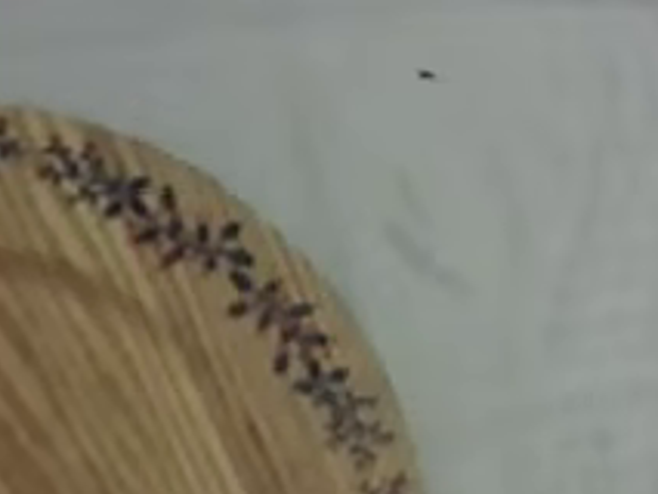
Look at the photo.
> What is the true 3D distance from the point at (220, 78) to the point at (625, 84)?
approx. 15.8 cm
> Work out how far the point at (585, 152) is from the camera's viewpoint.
approx. 42.7 cm
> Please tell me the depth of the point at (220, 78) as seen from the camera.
approx. 38.5 cm
